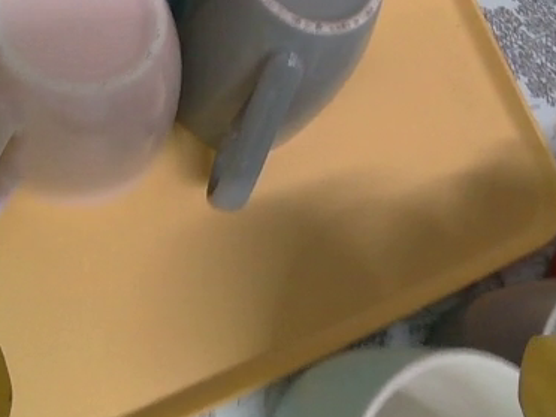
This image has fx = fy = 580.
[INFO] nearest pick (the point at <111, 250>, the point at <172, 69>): The point at <172, 69>.
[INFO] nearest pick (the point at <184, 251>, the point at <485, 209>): The point at <184, 251>.
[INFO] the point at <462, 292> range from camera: 0.310 m.
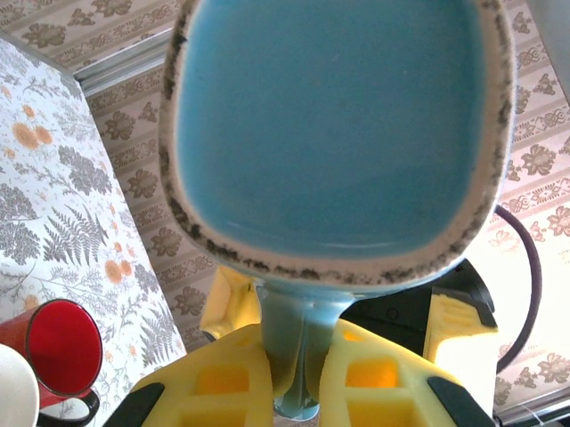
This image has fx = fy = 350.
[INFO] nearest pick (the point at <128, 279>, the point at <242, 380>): The point at <242, 380>.
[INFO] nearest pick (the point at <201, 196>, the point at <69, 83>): The point at <201, 196>.
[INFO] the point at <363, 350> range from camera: 0.074 m.
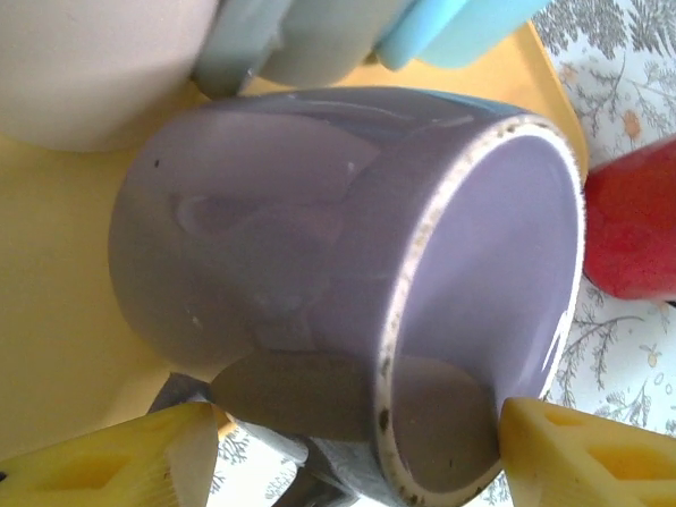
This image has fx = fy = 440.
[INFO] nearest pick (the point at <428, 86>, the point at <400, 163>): The point at <400, 163>.
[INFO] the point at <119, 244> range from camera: 0.102 m.
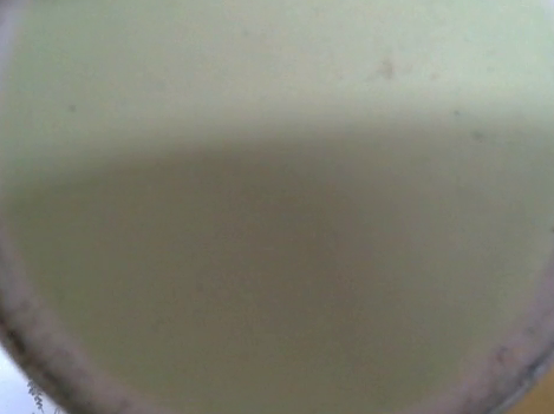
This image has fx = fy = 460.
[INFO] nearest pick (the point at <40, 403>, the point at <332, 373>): The point at <332, 373>.
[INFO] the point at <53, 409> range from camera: 0.147 m.
